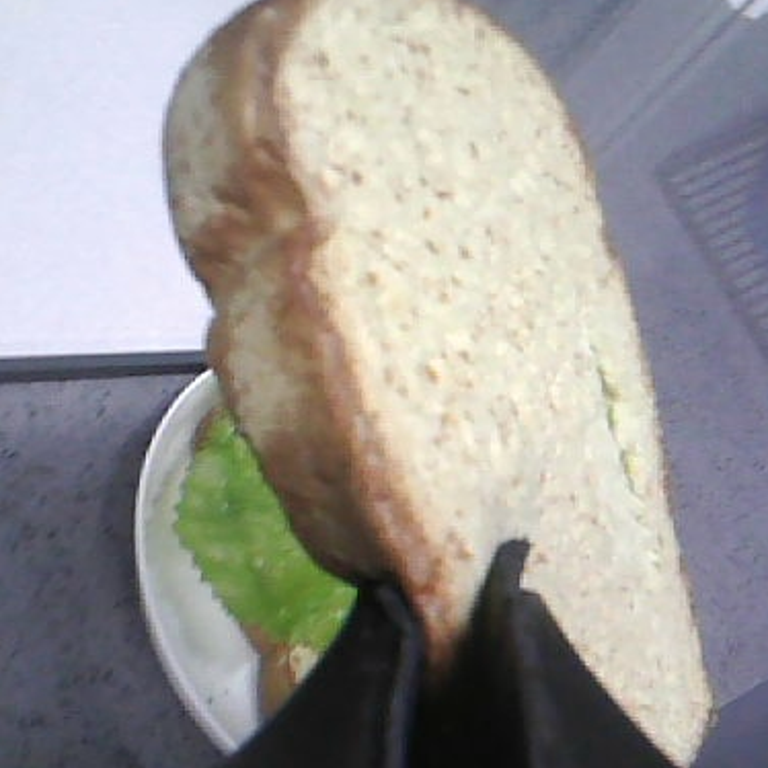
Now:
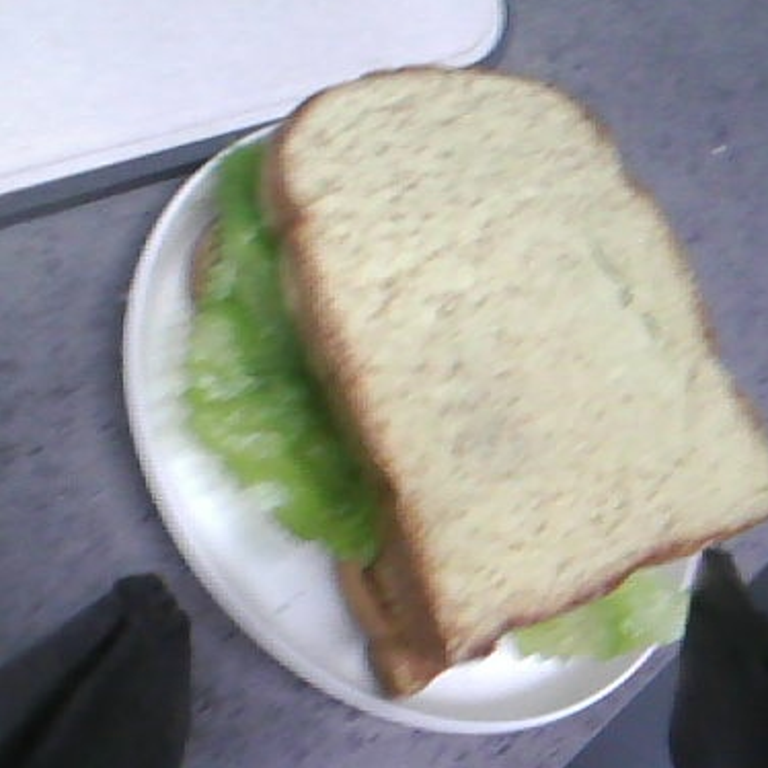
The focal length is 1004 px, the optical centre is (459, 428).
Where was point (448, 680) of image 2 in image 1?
out of view
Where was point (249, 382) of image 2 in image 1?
[227, 507]
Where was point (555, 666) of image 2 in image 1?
out of view
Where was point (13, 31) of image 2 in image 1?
[104, 269]
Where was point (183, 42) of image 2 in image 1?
hidden
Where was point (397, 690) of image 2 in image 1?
hidden
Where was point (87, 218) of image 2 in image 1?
[128, 392]
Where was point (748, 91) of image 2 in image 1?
hidden
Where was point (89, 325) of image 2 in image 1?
[114, 460]
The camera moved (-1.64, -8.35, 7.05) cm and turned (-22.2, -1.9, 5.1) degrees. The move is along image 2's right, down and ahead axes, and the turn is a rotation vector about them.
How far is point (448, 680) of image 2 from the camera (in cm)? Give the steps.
In image 1: out of view, so can't triangulate
Estimated depth ≈ 27.1 cm
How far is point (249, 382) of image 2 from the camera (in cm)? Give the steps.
In image 1: (227, 507)
Lens distortion: small
With the camera's turn undone = (227, 507) rotated by (22.2, 1.9, -5.1) degrees = (243, 129)
Disparity in y = 129 - 382 = -253 px
Pixels from centre = 129 - 428 = -299 px
Depth = (focal length · move down - pixels from centre · move ahead) / disparity = (1004 · (-8.35) - (-299) · 7.05) / (-253) = (-8383.4 - (-2107.95)) / (-253) = -6275.45 / (-253) = 24.8 cm
